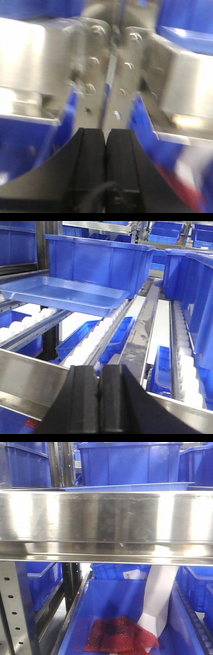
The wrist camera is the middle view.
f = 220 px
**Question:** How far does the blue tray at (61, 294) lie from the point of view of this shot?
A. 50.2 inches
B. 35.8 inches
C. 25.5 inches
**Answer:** C

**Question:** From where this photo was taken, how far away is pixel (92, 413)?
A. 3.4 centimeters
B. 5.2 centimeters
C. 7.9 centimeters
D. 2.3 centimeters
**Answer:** C

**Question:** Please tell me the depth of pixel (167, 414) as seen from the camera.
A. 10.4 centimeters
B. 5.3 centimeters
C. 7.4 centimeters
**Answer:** C

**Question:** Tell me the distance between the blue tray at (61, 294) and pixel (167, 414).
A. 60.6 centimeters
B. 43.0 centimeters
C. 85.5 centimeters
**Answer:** A

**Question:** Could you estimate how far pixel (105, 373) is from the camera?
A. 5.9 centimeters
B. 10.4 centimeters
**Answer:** B

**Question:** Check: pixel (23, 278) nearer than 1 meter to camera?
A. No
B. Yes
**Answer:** B

